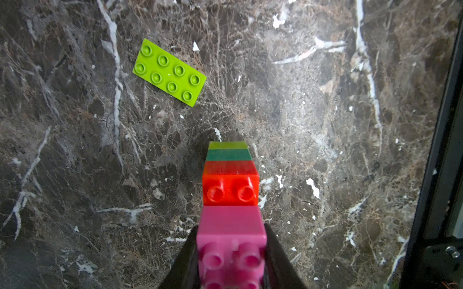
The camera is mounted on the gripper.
Between the lime green brick at (158, 66) and the small pink plastic brick at (232, 236), the one more in the foreground is the small pink plastic brick.
A grasp on the lime green brick at (158, 66) requires a jaw opening of about 32 mm.
The distance between the lens and the red toy brick at (230, 178) is 90 mm.
Between the small pink plastic brick at (232, 236) and the lime green brick at (158, 66), the distance is 148 mm.
